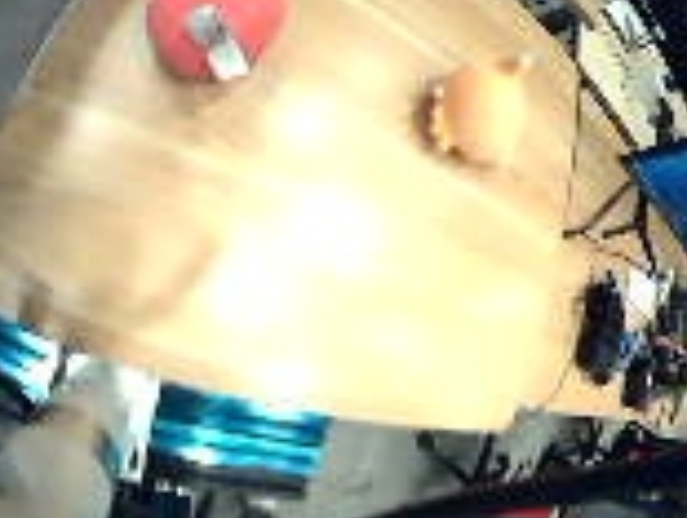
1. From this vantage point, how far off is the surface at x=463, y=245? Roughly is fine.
421 mm.
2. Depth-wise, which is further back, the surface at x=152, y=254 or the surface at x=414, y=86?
The surface at x=414, y=86.
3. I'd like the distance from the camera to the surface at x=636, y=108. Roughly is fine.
755 mm.
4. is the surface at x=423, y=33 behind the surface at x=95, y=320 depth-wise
Yes.
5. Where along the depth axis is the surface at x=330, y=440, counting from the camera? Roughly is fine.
1117 mm.
